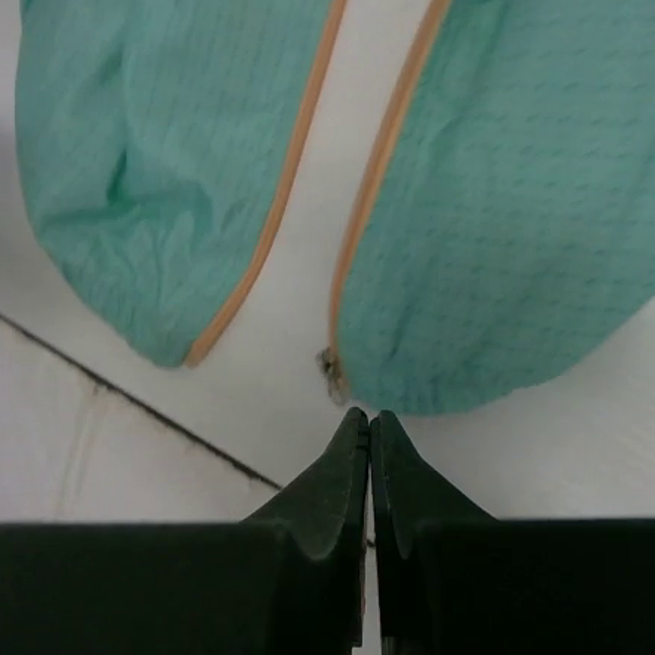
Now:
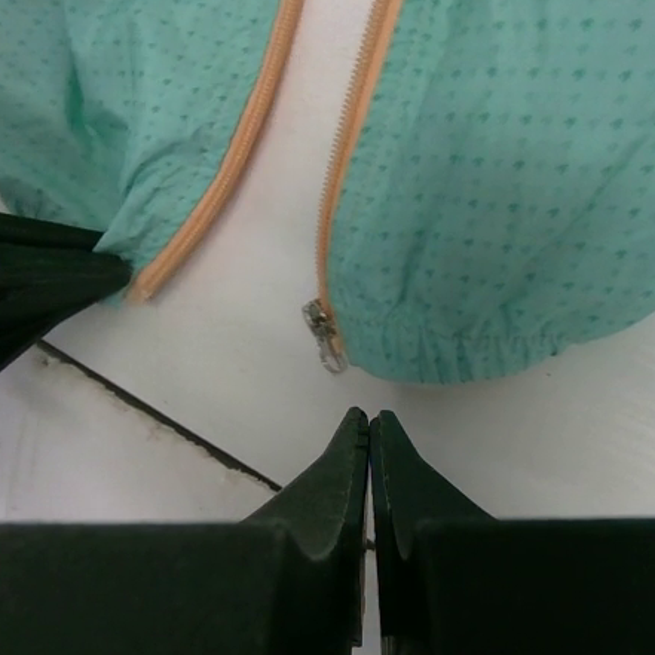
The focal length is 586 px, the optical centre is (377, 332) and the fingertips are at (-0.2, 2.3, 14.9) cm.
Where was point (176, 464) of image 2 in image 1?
[206, 475]
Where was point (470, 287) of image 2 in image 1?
[442, 348]
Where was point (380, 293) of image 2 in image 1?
[377, 349]
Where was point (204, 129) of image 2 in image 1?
[236, 236]
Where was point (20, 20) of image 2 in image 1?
[83, 124]
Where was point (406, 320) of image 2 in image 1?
[396, 369]
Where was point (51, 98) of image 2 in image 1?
[107, 196]
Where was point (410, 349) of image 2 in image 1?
[398, 390]
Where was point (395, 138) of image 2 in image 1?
[389, 236]
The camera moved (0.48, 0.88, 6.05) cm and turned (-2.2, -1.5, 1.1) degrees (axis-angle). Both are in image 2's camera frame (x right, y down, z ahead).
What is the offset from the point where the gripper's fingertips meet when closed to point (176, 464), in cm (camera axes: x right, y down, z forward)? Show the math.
Same point in image 1: (206, 475)
Lens distortion: small
With the camera's turn undone = (206, 475) rotated by (2.2, 1.5, -1.1) degrees = (226, 453)
Disparity in x = 226 - 176 = 50 px
Pixels from centre = 226 - 377 = -151 px
Depth = (focal length × move right - pixels from centre × move ahead) / disparity = (586 × 0.48 - (-151) × 6.05) / 50 = (281.28 - (-913.55)) / 50 = 1194.83 / 50 = 23.9 cm
Right of the camera = (x - centre x) × depth / focal length = (176 - 377) × 23.9 / 586 = -8.2 cm
Down from the camera = (y - centre y) × depth / focal length = (464 - 332) × 23.9 / 586 = 5.4 cm
From the fingertips = (right, down, depth) - fingertips = (-8.2, 5.4, 23.9) - (-0.2, 2.3, 14.9) = (-8.0, 3.1, 9.0) cm
Would the fingertips close on that exact spot? no
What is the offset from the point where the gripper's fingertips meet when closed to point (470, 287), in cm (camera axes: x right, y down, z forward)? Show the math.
Same point in image 1: (442, 348)
Lens distortion: small
With the camera's turn undone = (442, 348) rotated by (2.2, 1.5, -1.1) degrees = (458, 324)
Disparity in y = 324 - 287 = 37 px
Pixels from centre = 324 - 332 = -8 px
Depth = (focal length × move down - pixels from centre × move ahead) / disparity = (586 × 0.88 - (-8) × 6.05) / 37 = (515.68 - (-48.4)) / 37 = 564.08 / 37 = 15.2 cm
Right of the camera = (x - centre x) × depth / focal length = (470 - 377) × 15.2 / 586 = 2.4 cm
Down from the camera = (y - centre y) × depth / focal length = (287 - 332) × 15.2 / 586 = -1.2 cm
From the fingertips = (right, down, depth) - fingertips = (2.4, -1.2, 15.2) - (-0.2, 2.3, 14.9) = (2.6, -3.5, 0.3) cm
Would the fingertips close on that exact spot? no
